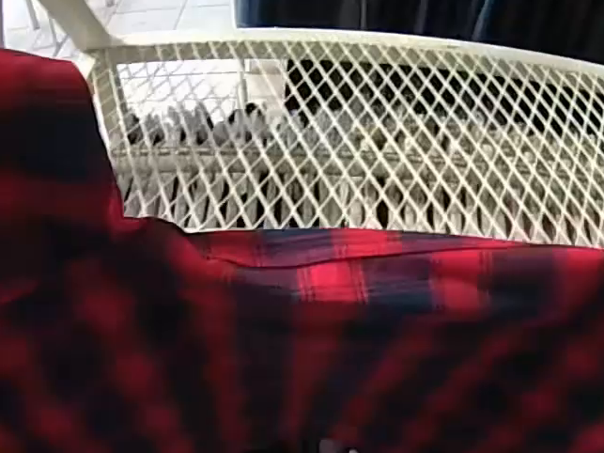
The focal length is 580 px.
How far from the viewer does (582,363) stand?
42.4cm

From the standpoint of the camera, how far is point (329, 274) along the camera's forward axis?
32.0cm

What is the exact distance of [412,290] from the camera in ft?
1.07

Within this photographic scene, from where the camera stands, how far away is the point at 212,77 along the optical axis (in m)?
0.72

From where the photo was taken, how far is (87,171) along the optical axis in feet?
0.91

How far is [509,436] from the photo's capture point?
0.55m

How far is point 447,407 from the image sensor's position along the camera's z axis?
22.90 inches
